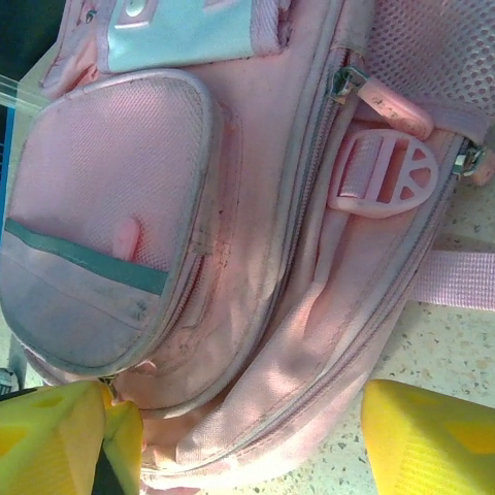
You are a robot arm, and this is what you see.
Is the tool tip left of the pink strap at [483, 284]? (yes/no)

yes

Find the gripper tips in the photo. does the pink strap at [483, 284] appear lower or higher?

higher

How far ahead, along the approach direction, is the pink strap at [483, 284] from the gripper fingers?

8.6 centimeters

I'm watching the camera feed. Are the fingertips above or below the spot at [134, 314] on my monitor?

below

